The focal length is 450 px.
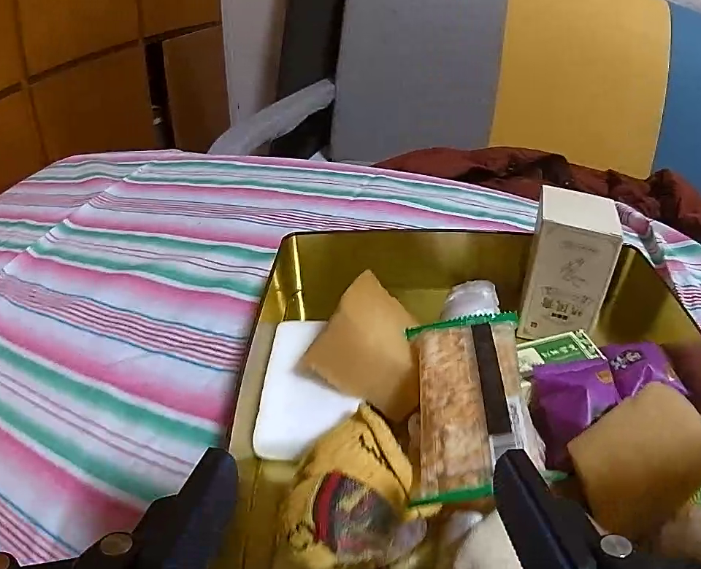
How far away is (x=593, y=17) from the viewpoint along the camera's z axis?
2.424ft

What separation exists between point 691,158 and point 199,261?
1.00m

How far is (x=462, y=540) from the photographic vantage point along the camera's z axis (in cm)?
14.2

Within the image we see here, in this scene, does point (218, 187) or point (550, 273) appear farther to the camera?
point (218, 187)

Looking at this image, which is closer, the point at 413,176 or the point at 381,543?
the point at 381,543

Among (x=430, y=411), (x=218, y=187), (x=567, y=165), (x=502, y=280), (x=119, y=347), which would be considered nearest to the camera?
(x=430, y=411)

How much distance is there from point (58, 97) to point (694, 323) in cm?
109.4

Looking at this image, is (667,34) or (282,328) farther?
(667,34)

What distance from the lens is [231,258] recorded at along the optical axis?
382 millimetres

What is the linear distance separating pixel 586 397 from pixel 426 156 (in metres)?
0.62

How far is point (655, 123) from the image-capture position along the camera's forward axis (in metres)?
0.77

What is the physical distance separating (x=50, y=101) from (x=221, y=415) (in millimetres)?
885

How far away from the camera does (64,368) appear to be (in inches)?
10.97

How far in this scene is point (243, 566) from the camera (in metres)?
0.16

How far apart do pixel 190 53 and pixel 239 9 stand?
249mm

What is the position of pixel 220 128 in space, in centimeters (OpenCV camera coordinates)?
(-43.9, -53.9, 142.2)

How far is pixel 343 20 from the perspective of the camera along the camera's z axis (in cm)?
94.0

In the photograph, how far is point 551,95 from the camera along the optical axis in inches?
32.92

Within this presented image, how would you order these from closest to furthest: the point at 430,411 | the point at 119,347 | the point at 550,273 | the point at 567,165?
the point at 430,411, the point at 550,273, the point at 119,347, the point at 567,165

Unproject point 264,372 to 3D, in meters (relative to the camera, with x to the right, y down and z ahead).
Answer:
(-0.047, 0.048, 0.241)

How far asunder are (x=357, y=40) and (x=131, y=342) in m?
0.91

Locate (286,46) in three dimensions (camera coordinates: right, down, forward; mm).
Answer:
(-174, -648, 1085)

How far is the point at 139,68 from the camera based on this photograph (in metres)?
0.97
